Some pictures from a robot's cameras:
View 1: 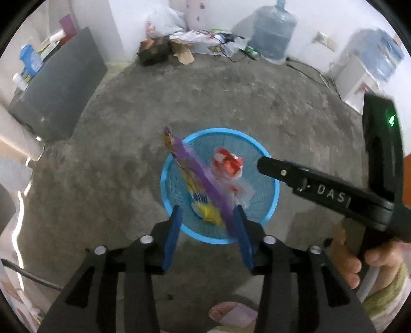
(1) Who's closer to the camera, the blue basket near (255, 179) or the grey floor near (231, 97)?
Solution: the blue basket
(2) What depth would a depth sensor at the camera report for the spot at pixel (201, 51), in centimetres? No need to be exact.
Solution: approx. 75cm
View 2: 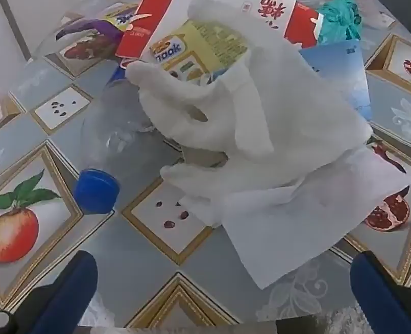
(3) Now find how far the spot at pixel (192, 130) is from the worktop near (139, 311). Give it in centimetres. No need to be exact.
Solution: approx. 13cm
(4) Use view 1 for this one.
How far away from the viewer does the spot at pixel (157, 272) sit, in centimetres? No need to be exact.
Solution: approx. 7cm
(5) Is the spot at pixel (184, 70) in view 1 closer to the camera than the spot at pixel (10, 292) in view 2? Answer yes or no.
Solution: no
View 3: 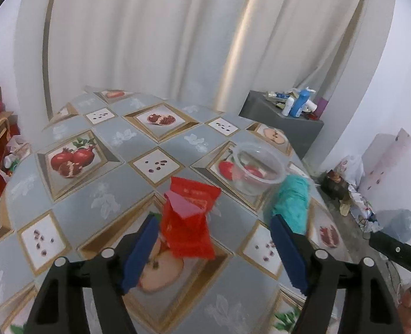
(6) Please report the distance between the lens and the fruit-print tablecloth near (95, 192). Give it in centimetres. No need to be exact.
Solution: approx. 21cm
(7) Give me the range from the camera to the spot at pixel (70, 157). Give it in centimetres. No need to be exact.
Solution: approx. 24cm
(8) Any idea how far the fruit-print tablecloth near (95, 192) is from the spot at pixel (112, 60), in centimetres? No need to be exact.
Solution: approx. 95cm
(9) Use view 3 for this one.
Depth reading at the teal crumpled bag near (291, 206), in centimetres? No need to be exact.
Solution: approx. 22cm
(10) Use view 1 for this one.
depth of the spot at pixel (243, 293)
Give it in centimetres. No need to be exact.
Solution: approx. 43cm
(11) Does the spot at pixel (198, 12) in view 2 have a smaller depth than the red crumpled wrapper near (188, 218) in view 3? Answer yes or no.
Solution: yes
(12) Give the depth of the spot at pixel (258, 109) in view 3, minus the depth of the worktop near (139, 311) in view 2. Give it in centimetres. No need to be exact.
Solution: 78cm
